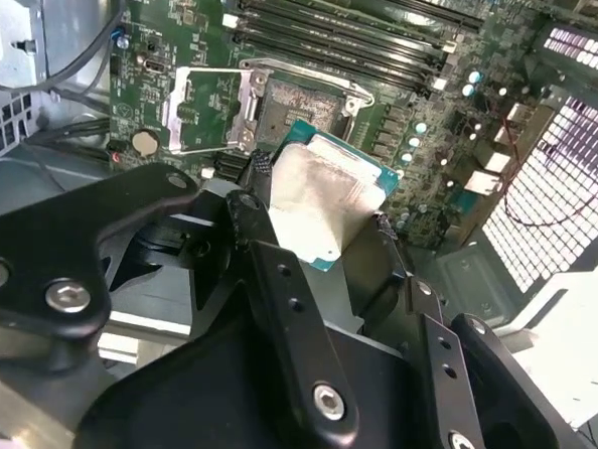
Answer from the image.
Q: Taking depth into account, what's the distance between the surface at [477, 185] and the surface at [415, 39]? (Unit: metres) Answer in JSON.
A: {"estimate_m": 0.118}
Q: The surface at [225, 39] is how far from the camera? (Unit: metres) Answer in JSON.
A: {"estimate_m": 0.277}
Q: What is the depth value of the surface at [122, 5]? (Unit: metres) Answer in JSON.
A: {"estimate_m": 0.253}
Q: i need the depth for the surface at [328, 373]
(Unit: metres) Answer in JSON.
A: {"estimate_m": 0.065}
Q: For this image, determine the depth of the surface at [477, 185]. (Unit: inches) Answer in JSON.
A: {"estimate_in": 12.2}
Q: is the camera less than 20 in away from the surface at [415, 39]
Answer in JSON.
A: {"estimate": true}
